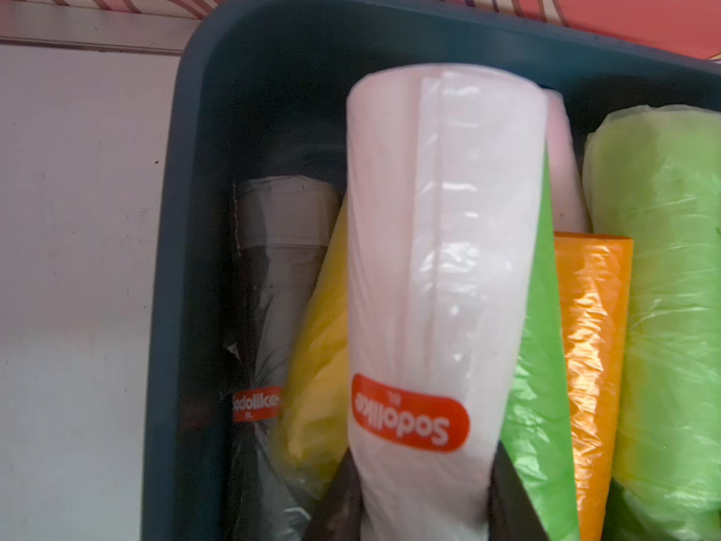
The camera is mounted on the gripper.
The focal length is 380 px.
Is the white roll near (447, 125) within a radius of 17 cm around the gripper fingertips?
Yes.

To line the hand up with the pale green roll near (656, 165), how far left or right, and how far up or down? No need to be exact.
Right 10 cm and up 5 cm.

What does the arm have to do, in the gripper's frame, to bring its fingertips to the dark teal storage box near (280, 53)? No need to be exact.
Left 5 cm, up 8 cm and forward 11 cm.

Compute the x-y correction (tool frame, no approach) needed to point the gripper at the orange roll near (591, 259). No need to be exact.
Right 6 cm and up 2 cm.

How far forward until the jaws are level with the orange roll near (591, 259)? No need to be exact.
6 cm.

Along the approach direction, how far is the pale green roll near (656, 165) past the fingertips? No need to be exact.
9 cm.

